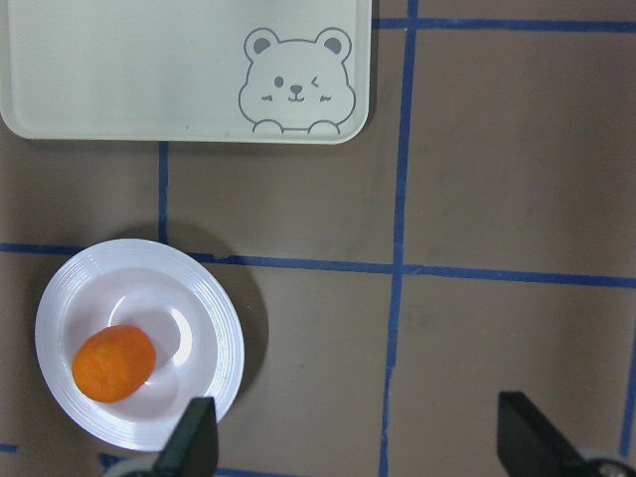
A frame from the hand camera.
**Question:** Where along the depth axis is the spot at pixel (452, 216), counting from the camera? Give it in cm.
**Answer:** I'd say 45.7 centimeters.

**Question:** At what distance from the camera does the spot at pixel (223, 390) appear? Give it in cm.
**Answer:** Estimated at 47.5 centimeters.

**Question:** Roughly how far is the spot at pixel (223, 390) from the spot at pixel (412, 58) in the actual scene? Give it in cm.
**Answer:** Somewhere around 38.0 centimeters.

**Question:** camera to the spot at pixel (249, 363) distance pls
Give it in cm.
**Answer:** About 49.7 centimeters from the camera.

